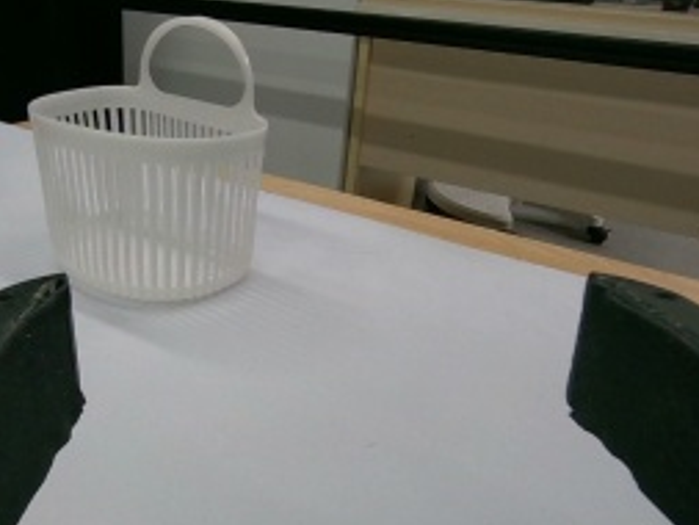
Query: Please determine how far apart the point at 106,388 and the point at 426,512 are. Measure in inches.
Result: 5.6
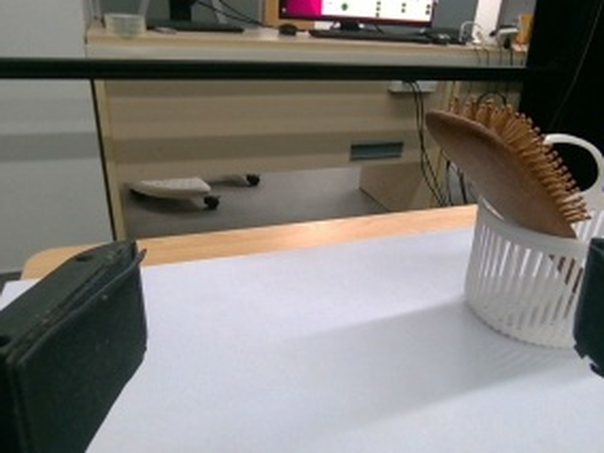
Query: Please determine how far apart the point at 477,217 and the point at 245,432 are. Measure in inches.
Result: 8.9
